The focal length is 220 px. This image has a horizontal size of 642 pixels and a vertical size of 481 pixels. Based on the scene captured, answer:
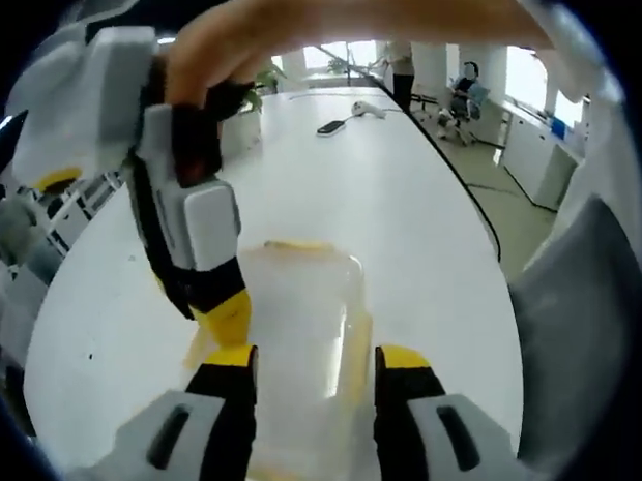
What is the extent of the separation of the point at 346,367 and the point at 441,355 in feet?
0.305

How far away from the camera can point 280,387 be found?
0.162m

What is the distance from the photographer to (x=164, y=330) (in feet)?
0.670

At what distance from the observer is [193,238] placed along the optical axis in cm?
6.7

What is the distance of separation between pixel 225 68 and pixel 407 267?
0.247 metres

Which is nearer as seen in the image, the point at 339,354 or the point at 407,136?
the point at 339,354

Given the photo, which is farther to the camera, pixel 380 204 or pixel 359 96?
pixel 359 96

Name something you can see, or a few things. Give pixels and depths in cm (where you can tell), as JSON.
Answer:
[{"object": "white table", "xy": [404, 217], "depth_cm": 29.5}, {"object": "clear plastic food container", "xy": [297, 331]}, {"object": "yellow latch", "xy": [293, 244], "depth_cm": 27.9}]

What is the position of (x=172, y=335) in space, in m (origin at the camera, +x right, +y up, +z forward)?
(-0.179, -0.114, 0.200)

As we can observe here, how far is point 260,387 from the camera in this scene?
16.3 cm

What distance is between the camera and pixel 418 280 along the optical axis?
0.735 ft

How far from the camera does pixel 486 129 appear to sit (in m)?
2.124

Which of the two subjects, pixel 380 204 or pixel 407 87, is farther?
pixel 407 87

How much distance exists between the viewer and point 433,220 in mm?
285

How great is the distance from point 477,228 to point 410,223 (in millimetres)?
113

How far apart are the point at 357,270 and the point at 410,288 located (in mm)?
63

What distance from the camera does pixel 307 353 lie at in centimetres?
18.5

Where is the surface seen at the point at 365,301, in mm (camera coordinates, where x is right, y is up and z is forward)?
(46, -63, 216)
